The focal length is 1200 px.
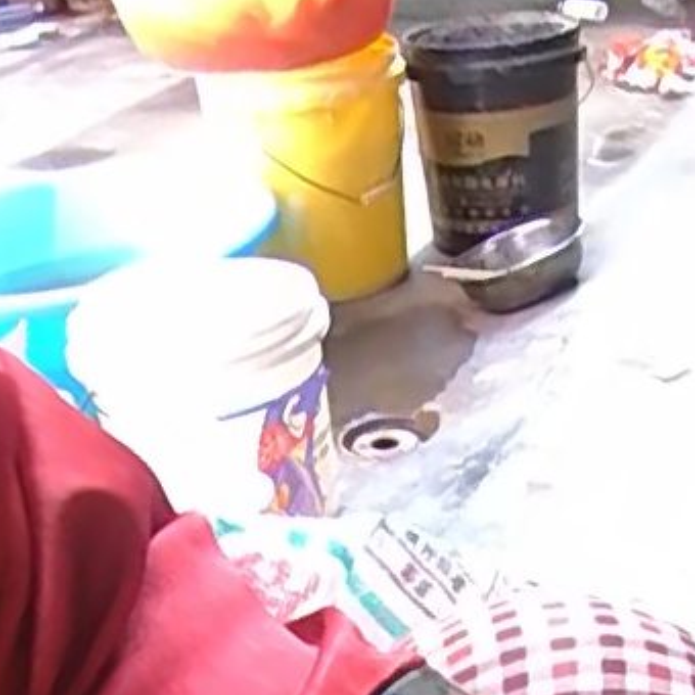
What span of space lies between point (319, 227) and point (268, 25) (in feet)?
1.044

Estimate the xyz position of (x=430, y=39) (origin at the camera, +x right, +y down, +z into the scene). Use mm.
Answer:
(129, -471, 1877)

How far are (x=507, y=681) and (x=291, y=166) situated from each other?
155.5 cm

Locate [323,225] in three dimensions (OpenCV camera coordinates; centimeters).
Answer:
(-3.4, -17.9, 180.3)

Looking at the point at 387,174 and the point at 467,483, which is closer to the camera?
the point at 467,483

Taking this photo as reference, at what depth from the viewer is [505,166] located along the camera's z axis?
1796 millimetres

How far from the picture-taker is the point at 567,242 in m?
1.691

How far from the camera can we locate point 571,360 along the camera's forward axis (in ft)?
4.765

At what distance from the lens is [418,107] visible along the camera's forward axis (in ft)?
6.136

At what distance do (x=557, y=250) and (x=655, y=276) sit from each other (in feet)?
0.588

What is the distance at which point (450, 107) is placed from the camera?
6.159ft

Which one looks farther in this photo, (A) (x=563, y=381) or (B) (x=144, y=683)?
(A) (x=563, y=381)

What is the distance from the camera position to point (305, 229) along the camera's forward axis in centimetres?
183.5

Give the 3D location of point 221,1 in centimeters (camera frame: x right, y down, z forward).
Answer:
(-15.5, -43.1, 154.9)

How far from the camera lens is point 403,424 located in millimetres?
1496

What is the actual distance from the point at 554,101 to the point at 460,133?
17.2cm

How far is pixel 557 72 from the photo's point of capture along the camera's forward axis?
1827 mm

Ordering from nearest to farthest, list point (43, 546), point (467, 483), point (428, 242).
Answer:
point (43, 546)
point (467, 483)
point (428, 242)

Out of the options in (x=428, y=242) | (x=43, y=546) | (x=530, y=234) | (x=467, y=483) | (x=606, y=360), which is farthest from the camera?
(x=428, y=242)

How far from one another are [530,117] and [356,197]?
316mm

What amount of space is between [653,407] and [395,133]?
2.438 feet

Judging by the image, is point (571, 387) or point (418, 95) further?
point (418, 95)

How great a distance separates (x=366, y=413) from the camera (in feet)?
4.946
